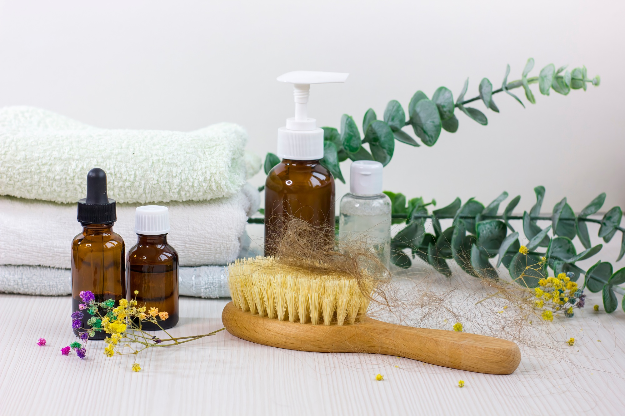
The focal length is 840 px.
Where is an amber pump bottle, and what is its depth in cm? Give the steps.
Location: (300, 168)
Edge pixels: (273, 254), (308, 70)
Span in pixels = √((308 − 273)² + (254 − 70)²) = 187 px
Real span ≈ 12.3 cm
Distance from the camera = focal length × real span / span in pixels = 840 × 12.3 / 187 = 55.3 cm
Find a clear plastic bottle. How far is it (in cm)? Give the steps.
Location: (366, 210)
Edge pixels: (361, 160), (387, 268)
Span in pixels = √((387 − 361)² + (268 − 160)²) = 111 px
Real span ≈ 7.6 cm
Distance from the camera = focal length × real span / span in pixels = 840 × 7.6 / 111 = 57.5 cm
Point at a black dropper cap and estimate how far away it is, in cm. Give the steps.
Location: (97, 200)
Edge pixels: (95, 167), (97, 223)
Span in pixels = √((97 − 95)² + (223 − 167)²) = 56 px
Real span ≈ 3.2 cm
Distance from the camera = focal length × real span / span in pixels = 840 × 3.2 / 56 = 48.0 cm
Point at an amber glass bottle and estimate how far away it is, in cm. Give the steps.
Location: (97, 250)
Edge pixels: (97, 167), (97, 338)
Span in pixels = 338 − 167 = 171 px
Real span ≈ 10.1 cm
Distance from the camera = focal length × real span / span in pixels = 840 × 10.1 / 171 = 49.6 cm
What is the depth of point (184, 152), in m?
0.561
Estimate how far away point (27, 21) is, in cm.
74.5
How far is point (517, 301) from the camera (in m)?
0.517
